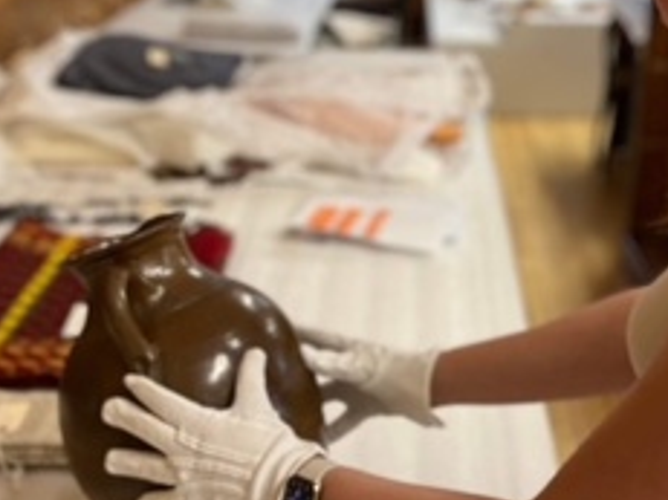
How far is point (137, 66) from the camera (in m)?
1.95
